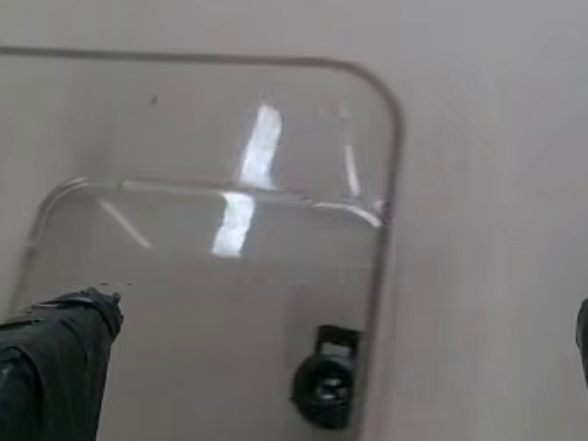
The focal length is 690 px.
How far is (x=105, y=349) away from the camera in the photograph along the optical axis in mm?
97

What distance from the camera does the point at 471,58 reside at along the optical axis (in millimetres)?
192

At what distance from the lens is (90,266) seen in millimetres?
187

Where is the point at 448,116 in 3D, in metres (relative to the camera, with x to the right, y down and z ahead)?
(0.041, -0.027, 0.184)

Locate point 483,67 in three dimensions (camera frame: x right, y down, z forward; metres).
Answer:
(0.051, -0.041, 0.190)

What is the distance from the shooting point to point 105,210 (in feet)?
0.633

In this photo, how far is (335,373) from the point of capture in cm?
15.3

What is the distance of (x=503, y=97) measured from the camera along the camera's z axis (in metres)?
0.185

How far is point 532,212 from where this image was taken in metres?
0.170

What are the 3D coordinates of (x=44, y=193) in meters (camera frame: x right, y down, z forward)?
(-0.071, -0.008, 0.195)

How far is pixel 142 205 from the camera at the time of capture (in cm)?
19.2

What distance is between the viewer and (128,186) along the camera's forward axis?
0.195 meters
